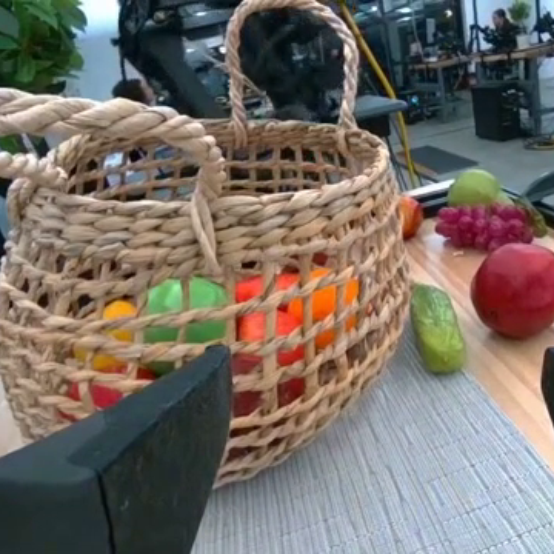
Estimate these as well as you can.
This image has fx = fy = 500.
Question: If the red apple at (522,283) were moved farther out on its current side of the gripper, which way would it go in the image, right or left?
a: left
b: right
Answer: b: right

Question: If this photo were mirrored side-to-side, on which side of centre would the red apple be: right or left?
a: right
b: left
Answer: b: left

